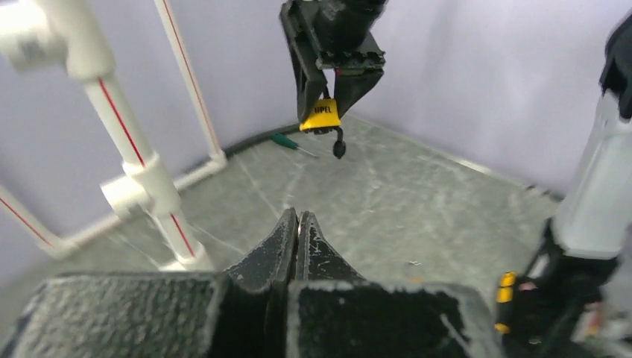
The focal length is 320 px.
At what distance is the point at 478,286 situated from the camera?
20.55 inches

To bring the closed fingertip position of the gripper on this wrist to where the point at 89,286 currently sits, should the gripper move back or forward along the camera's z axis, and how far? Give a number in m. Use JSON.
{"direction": "back", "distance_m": 0.115}

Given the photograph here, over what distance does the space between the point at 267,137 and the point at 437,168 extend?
0.454m

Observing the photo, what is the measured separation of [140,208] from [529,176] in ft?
2.512

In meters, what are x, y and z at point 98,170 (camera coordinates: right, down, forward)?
(-0.453, -0.022, 0.665)

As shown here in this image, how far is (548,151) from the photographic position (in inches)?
26.02

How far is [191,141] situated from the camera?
783 millimetres

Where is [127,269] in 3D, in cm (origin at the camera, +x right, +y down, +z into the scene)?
(-36.3, 17.1, 61.8)

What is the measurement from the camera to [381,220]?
2.132 ft

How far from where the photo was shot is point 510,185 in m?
0.688

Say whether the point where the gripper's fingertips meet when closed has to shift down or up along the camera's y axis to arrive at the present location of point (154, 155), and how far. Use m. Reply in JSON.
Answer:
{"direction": "up", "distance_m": 0.042}

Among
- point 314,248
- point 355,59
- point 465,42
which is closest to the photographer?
point 314,248

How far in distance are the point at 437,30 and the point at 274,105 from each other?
0.462 meters

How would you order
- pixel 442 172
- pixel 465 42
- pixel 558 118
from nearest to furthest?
pixel 558 118 → pixel 465 42 → pixel 442 172

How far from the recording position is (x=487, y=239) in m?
0.589

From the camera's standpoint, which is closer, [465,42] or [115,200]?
[115,200]

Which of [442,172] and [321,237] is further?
[442,172]

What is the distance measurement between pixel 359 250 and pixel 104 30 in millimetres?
611

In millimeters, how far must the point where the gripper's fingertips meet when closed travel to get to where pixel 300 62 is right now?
223

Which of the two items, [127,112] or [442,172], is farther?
[442,172]

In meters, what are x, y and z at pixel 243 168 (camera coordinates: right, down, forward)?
(-0.184, -0.033, 0.827)

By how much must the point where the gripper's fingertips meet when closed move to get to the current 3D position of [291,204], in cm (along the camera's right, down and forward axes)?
(-4.5, 3.5, 56.0)

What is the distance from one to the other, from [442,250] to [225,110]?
1.993ft

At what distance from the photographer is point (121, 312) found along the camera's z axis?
0.105 feet

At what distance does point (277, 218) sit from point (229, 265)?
138 mm

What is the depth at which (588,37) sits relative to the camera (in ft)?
1.729

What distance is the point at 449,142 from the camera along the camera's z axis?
0.818 metres
